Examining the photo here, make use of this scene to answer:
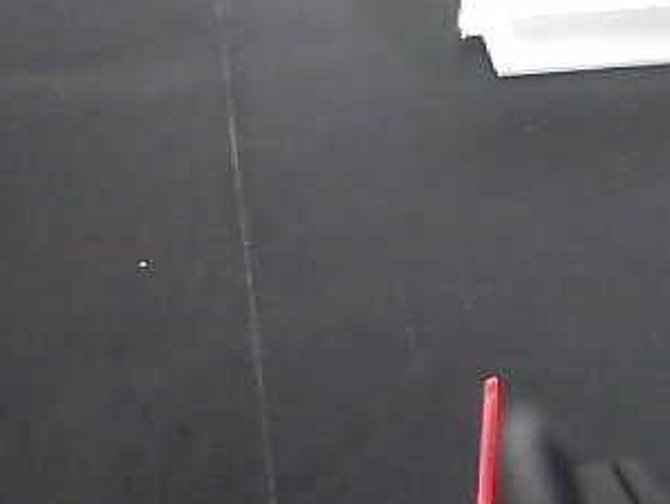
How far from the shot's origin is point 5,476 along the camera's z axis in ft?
1.413

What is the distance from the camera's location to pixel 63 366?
47.3 centimetres

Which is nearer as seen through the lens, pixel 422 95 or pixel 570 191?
pixel 570 191

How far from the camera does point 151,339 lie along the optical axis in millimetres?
485

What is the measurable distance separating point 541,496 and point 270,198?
0.458m

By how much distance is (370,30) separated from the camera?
674mm

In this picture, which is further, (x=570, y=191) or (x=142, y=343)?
(x=570, y=191)

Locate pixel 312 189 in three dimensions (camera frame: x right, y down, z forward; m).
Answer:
(-0.011, -0.032, 0.562)

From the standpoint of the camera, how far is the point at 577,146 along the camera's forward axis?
589 mm

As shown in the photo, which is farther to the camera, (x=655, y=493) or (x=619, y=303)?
(x=619, y=303)

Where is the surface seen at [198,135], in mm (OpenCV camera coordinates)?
(-74, -63, 596)

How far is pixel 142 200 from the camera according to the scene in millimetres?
556

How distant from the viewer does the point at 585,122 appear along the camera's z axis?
1.988 ft

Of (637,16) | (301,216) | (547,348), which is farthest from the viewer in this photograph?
(637,16)

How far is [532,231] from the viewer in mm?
540

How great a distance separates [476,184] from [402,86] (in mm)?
94

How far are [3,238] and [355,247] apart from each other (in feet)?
0.566

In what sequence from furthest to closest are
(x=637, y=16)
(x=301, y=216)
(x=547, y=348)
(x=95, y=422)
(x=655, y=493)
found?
(x=637, y=16), (x=301, y=216), (x=547, y=348), (x=95, y=422), (x=655, y=493)

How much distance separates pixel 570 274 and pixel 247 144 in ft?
0.603

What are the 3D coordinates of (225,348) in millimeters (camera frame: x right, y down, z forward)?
(-48, 42, 482)

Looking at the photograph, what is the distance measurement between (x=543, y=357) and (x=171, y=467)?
6.51 inches

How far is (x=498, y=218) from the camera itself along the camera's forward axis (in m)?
0.547

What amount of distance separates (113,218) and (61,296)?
58 millimetres
